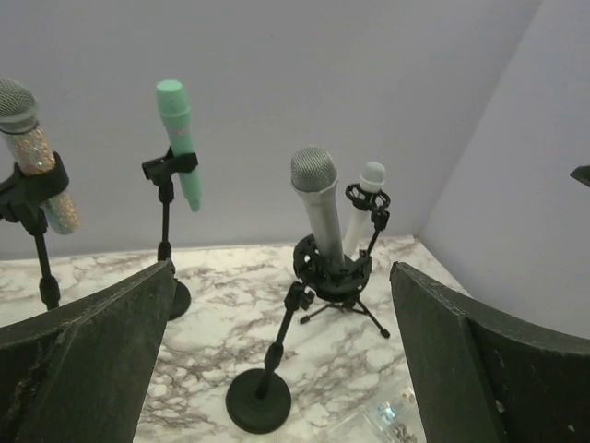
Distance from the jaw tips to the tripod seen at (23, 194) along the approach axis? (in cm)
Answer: 21.5 centimeters
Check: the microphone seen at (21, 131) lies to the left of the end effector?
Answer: Yes
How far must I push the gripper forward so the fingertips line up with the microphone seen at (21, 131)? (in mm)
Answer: 252 millimeters
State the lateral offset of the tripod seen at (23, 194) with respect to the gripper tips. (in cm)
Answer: 31.4 centimeters to the left
